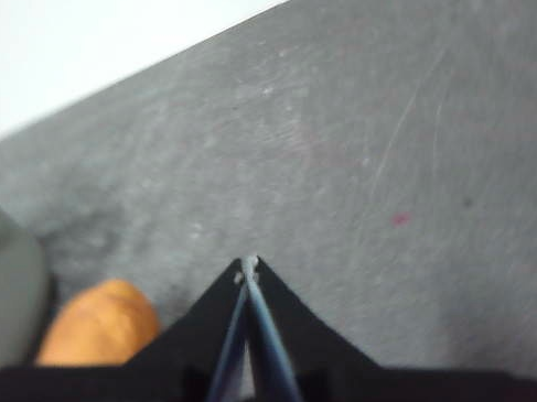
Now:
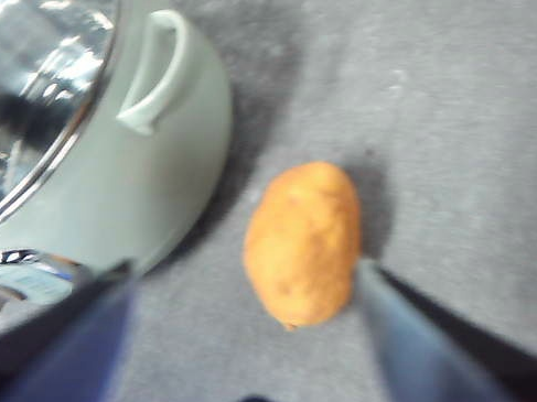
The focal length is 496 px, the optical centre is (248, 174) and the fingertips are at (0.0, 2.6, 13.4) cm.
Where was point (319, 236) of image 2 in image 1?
[105, 332]
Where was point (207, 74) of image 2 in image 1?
[17, 247]
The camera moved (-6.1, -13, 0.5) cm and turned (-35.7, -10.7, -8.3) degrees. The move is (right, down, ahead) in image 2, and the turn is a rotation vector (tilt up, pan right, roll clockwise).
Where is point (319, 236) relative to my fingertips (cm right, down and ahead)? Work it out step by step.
Match in image 1: (105, 332)
Lens distortion: small
Without the rotation = (105, 332) rotated by (35.7, 10.7, 8.3) degrees = (205, -3)
Shift in y = -3 - 236 = -239 px
Pixels from centre = -3 - 174 = -177 px
Depth = (focal length × move down - pixels from centre × move ahead) / shift = (496 × (-13) - (-177) × 0.5) / (-239) = (-6448 - (-88.5)) / (-239) = -6359.5 / (-239) = 26.6 cm
Right of the camera = (x - centre x) × depth / focal length = (319 - 248) × 26.6 / 496 = 3.8 cm
Down from the camera = (y - centre y) × depth / focal length = (236 - 174) × 26.6 / 496 = 3.3 cm
Offset = (right, down, depth) - fingertips = (3.8, 3.3, 26.6) - (0.0, 2.6, 13.4) = (3.8, 0.7, 13.2) cm
Between the fingers? no
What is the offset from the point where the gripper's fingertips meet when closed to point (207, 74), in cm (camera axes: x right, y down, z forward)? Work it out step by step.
Match in image 1: (17, 247)
Lens distortion: small
Without the rotation = (17, 247) rotated by (35.7, 10.7, 8.3) degrees = (118, -107)
Shift in y = -107 - 74 = -181 px
Pixels from centre = -107 - 174 = -281 px
Depth = (focal length × move down - pixels from centre × move ahead) / shift = (496 × (-13) - (-281) × 0.5) / (-181) = (-6448 - (-140.5)) / (-181) = -6307.5 / (-181) = 34.8 cm
Right of the camera = (x - centre x) × depth / focal length = (207 - 248) × 34.8 / 496 = -2.9 cm
Down from the camera = (y - centre y) × depth / focal length = (74 - 174) × 34.8 / 496 = -7.0 cm
Offset = (right, down, depth) - fingertips = (-2.9, -7.0, 34.8) - (0.0, 2.6, 13.4) = (-2.9, -9.6, 21.4) cm
Between the fingers? no
